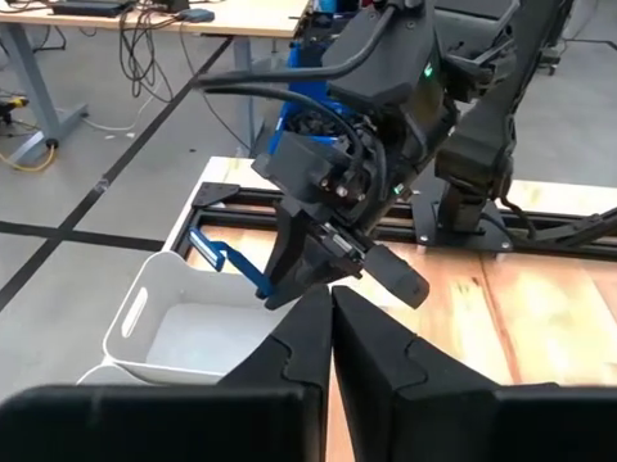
Estimate the camera's range to pixel <4, 362>.
A) 4ft
B) 9ft
A
At what distance from the camera does pixel <28, 307> appear?
A) 10ft
B) 22ft
C) 5ft
C
I want to know how far pixel <374, 295> is from pixel <28, 307>.
A) 2ft
B) 5ft
C) 3ft
B
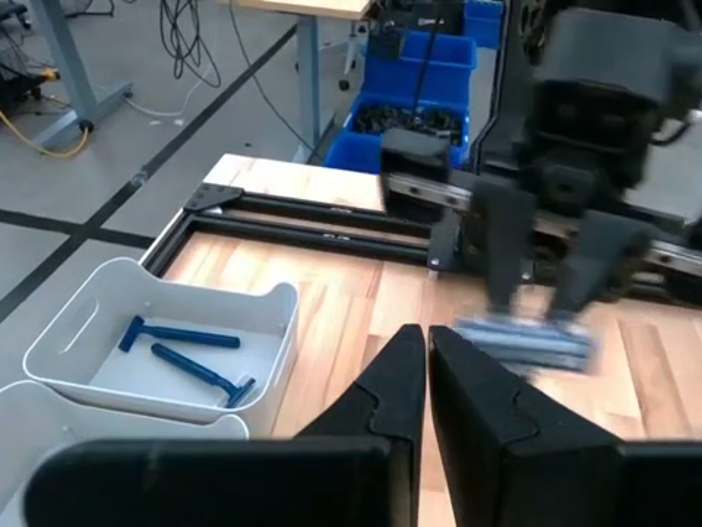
At what distance from the camera does pixel <304, 54> appear?
A) 4ft
B) 7ft
B
I want to know how far pixel <417, 417> is from pixel <262, 97>.
A) 4ft
B) 2ft
C) 10ft
C
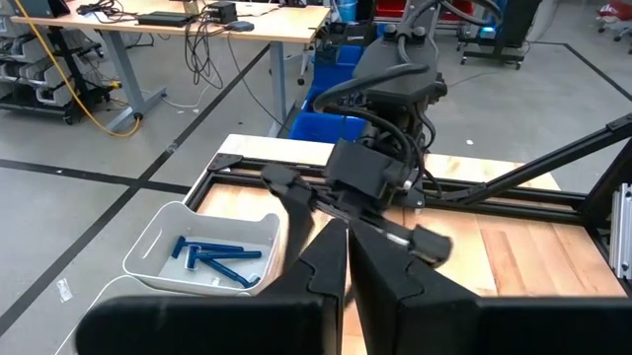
At what distance from the camera does pixel <70, 70> appear?
A) 8ft
B) 15ft
A
I want to know how far the white bin seen at <162, 242> is from pixel <70, 70>.
A) 15ft
B) 26ft
C) 46ft
D) 9ft
D
